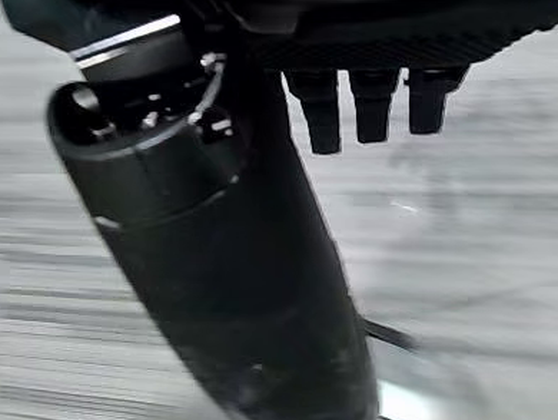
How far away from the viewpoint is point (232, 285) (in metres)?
0.074

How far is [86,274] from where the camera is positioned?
2.286 feet

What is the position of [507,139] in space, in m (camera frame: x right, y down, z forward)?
(0.289, -0.089, 0.512)

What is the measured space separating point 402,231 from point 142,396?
1.427ft

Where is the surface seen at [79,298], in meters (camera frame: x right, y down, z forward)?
(-0.296, 0.131, 0.696)

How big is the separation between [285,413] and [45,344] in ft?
2.349

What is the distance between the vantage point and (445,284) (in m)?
0.518

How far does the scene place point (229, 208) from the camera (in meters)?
0.068

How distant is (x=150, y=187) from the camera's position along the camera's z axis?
0.064 metres

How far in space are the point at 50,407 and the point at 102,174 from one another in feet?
2.496

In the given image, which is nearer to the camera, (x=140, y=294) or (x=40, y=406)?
(x=140, y=294)

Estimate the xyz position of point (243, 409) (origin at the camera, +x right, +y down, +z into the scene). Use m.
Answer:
(-0.007, 0.043, 0.099)

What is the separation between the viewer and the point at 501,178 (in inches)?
20.08

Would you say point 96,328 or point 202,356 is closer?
point 202,356

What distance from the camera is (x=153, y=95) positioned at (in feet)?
0.207

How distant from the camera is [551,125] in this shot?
0.497m

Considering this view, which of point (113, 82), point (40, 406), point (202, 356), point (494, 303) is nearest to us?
point (113, 82)

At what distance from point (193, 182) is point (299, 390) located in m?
0.058

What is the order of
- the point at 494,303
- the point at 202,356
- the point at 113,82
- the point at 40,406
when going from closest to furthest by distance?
the point at 113,82
the point at 202,356
the point at 494,303
the point at 40,406

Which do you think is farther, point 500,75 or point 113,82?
point 500,75

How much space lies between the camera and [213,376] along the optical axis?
91 mm

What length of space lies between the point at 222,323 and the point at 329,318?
0.022 meters
